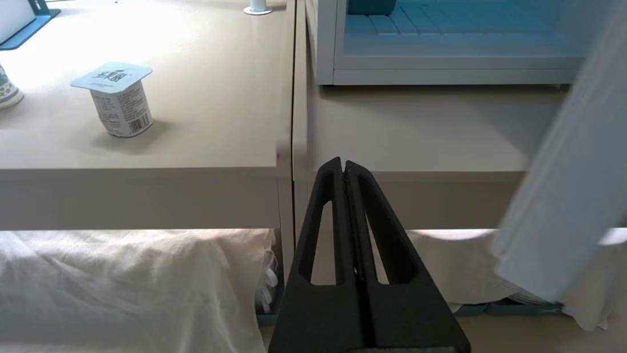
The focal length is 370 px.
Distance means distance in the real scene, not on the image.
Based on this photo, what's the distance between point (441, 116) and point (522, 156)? 0.100 metres
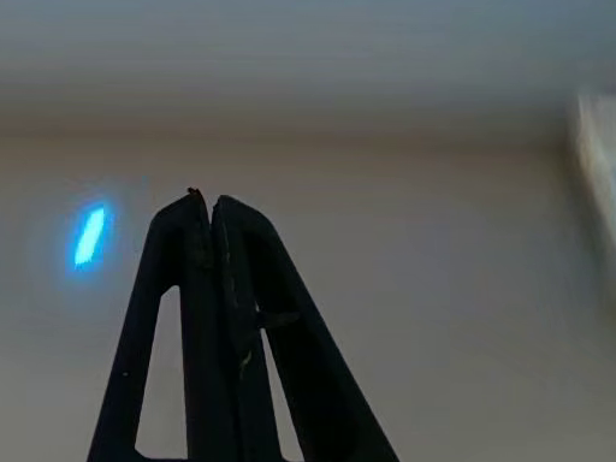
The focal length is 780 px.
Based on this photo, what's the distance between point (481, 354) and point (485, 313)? 0.011 metres
